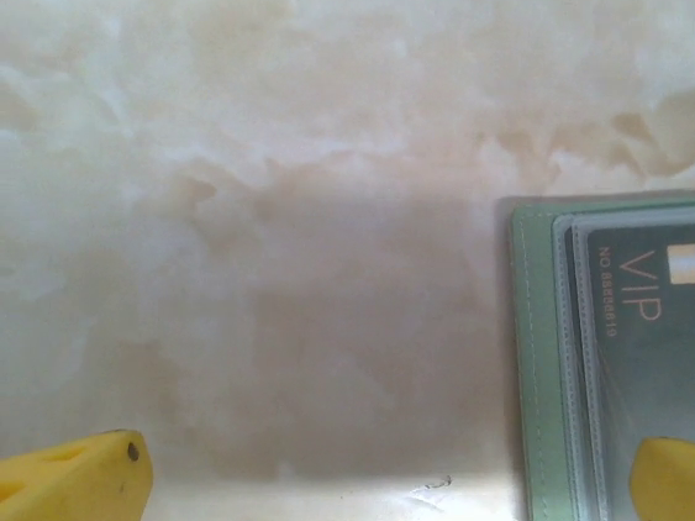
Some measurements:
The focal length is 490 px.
To line the gripper up with the black VIP credit card, it should move 8.3cm to the right and 0.7cm up.
The separation between the fingertips and the grey-green folding card holder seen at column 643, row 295 measures 8.7cm.
Moving straight along its axis, the tool tip reaches the level of the black VIP credit card after 4.9cm.
